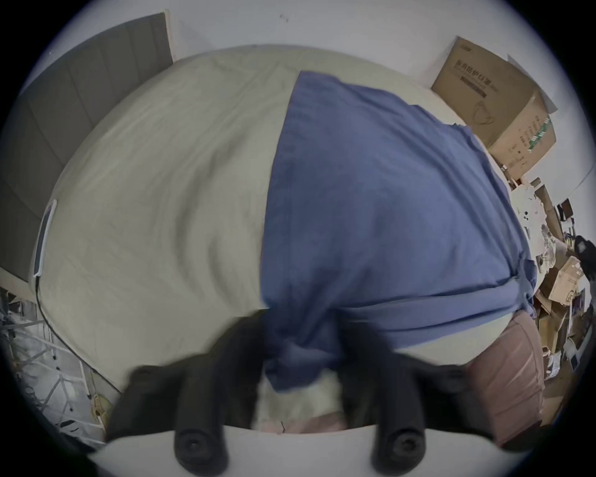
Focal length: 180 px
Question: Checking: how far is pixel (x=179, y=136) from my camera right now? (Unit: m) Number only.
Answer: 0.164

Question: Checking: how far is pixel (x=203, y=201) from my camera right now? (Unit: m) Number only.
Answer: 0.134

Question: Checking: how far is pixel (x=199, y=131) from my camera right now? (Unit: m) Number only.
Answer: 0.168

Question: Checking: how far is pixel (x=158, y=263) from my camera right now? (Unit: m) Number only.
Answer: 0.114

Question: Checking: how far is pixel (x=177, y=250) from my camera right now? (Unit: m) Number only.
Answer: 0.120

